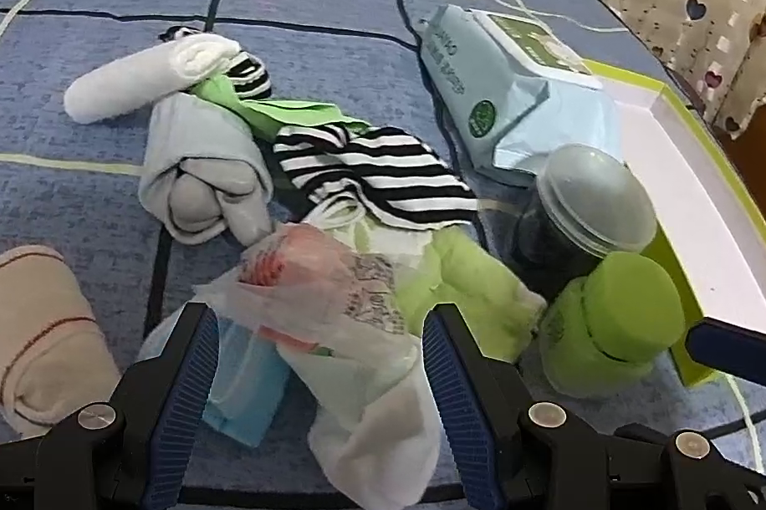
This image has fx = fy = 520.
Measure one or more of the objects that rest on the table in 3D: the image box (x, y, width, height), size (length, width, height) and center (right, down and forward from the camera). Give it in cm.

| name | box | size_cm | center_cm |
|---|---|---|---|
| black white striped cloth | [273, 123, 205, 108] | [9.2, 3.3, 5.7] | [-0.9, -2.4, 23.4] |

